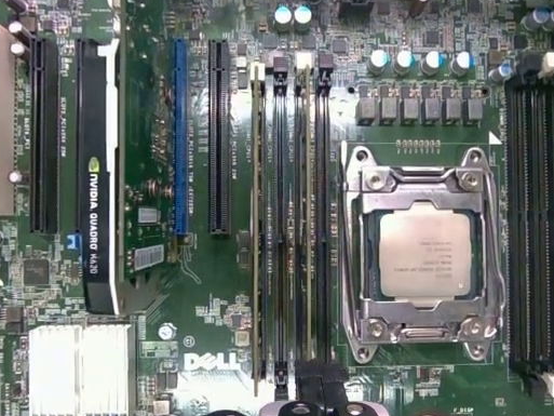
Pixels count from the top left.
Operator: Estimate the camera's range to the ram at pixel 299,223.
Robot: 20.3 cm
Operator: Please identify which of the motherboard at pixel 208,277 and the long black card at pixel 97,168 is nearest the camera.
Robot: the long black card
Operator: the depth at the finned silver heatsink at pixel 79,366?
Robot: 19.3 cm
Operator: Tell me the distance between the camera and the CPU at pixel 426,255.
Robot: 19.6 cm
Operator: Is point 508,313 more than 41 cm from where the picture was taken?
Robot: no
